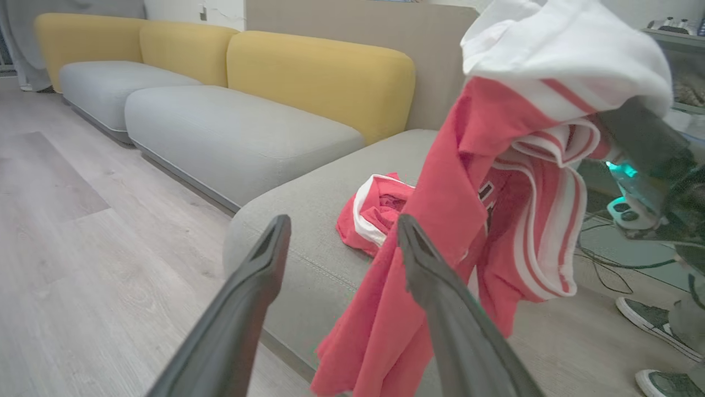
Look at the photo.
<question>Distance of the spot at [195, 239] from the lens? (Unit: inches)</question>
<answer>Around 36.9 in</answer>
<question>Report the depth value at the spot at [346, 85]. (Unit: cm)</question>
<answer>Around 121.4 cm</answer>
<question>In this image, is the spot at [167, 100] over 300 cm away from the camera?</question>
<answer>No</answer>
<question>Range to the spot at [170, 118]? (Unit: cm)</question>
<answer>Around 109.9 cm</answer>
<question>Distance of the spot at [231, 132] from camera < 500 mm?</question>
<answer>No</answer>
